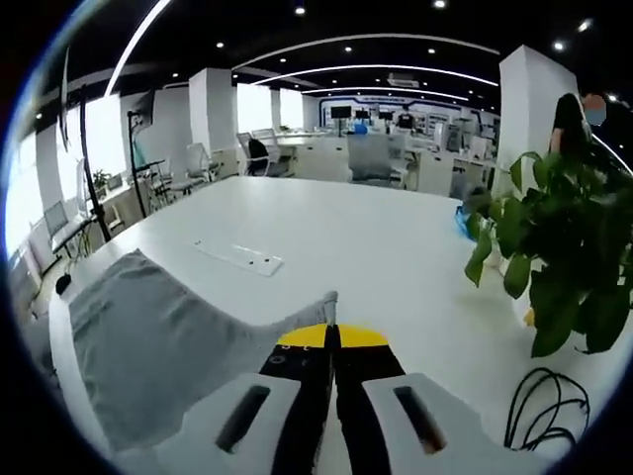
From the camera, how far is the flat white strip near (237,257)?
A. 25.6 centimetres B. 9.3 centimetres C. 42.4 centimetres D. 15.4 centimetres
C

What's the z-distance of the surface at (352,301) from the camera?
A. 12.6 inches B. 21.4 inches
A

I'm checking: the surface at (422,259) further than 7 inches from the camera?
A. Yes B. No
A

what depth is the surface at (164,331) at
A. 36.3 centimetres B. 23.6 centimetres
B

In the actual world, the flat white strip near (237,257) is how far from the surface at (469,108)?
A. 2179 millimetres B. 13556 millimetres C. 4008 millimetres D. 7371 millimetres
D

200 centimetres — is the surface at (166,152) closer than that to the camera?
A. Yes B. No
B

